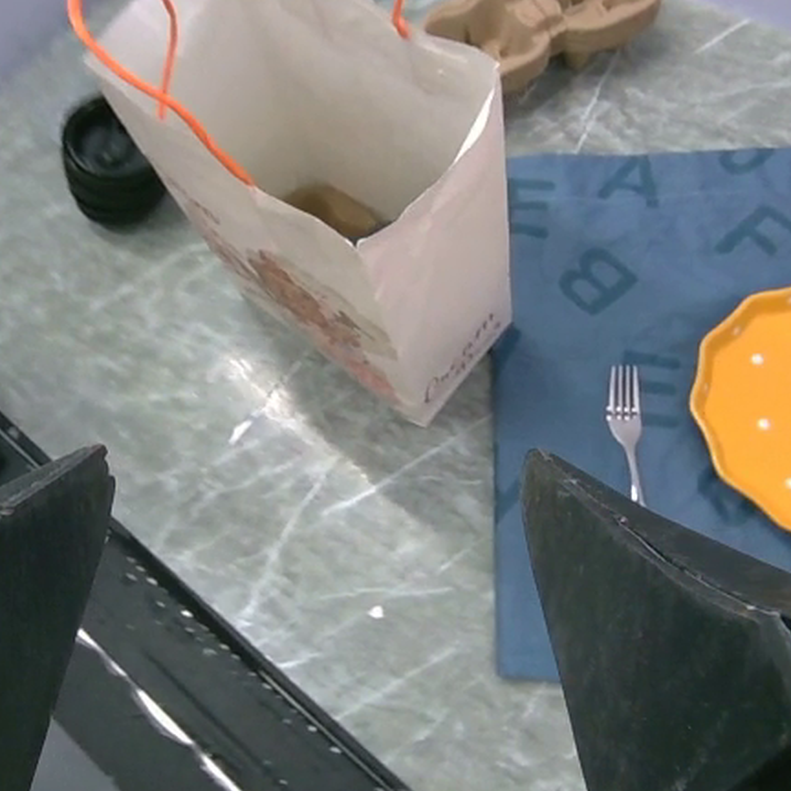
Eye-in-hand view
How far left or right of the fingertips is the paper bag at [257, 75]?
0.054 m left

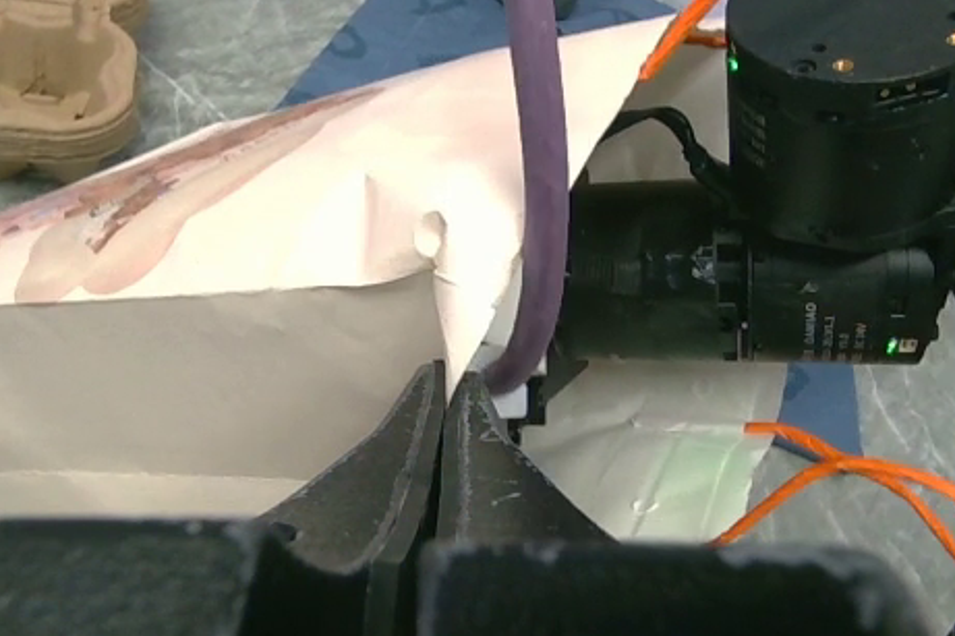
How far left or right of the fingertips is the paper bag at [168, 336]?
0.061 m left

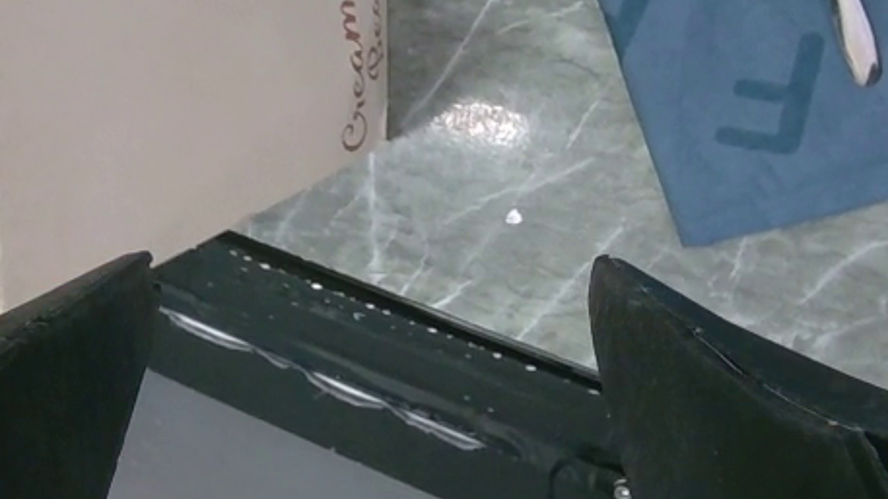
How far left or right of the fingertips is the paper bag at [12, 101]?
0.093 m left

